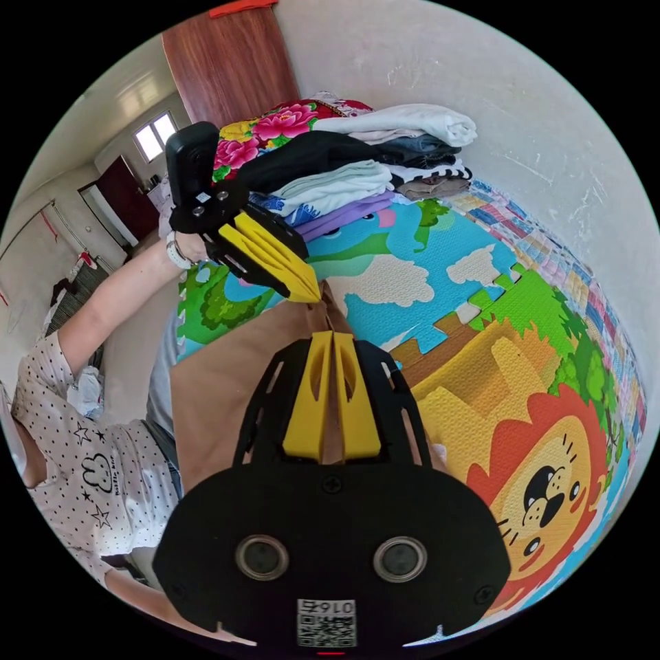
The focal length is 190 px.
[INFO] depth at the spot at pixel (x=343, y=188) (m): 0.40
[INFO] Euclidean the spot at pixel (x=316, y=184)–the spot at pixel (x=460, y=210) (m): 0.49
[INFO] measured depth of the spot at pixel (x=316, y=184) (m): 0.36
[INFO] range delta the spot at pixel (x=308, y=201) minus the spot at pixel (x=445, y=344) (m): 0.10
